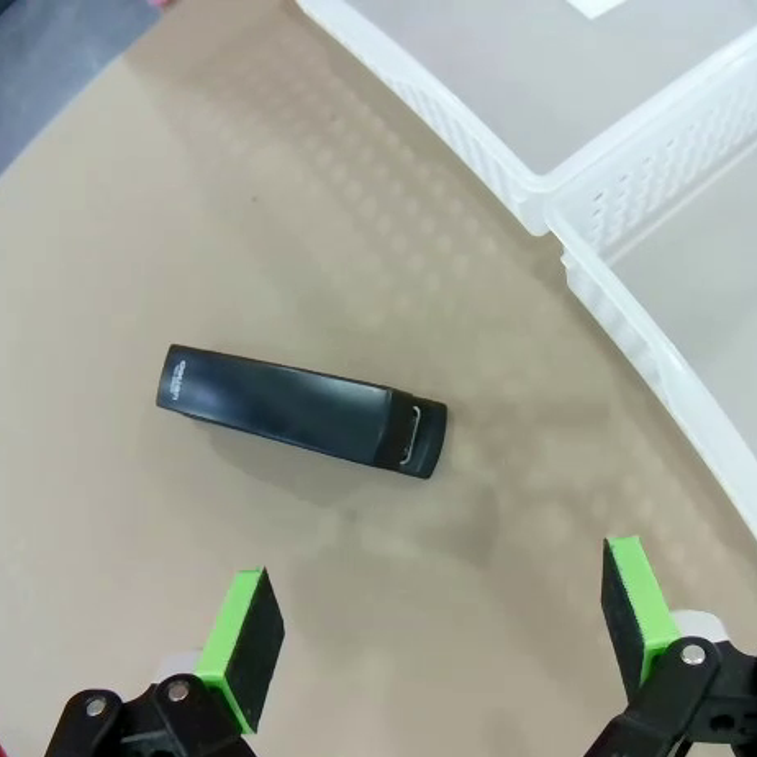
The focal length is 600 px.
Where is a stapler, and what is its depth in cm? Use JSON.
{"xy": [300, 412], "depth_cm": 20.8}
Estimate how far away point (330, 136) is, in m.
0.275
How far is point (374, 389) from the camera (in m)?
0.197
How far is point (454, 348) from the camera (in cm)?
25.2
